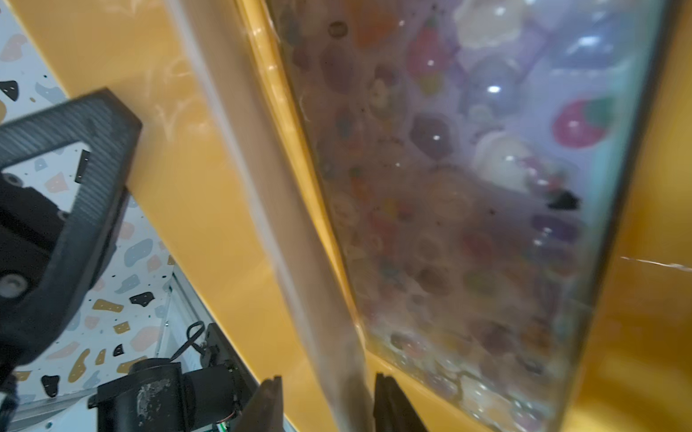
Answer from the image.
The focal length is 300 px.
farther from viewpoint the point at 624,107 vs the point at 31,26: the point at 31,26
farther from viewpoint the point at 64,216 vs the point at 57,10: the point at 64,216
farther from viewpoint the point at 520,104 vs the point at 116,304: the point at 116,304
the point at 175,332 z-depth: 575 millimetres
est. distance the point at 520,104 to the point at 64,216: 156 millimetres
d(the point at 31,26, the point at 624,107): 144 millimetres
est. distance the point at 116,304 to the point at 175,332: 127 millimetres
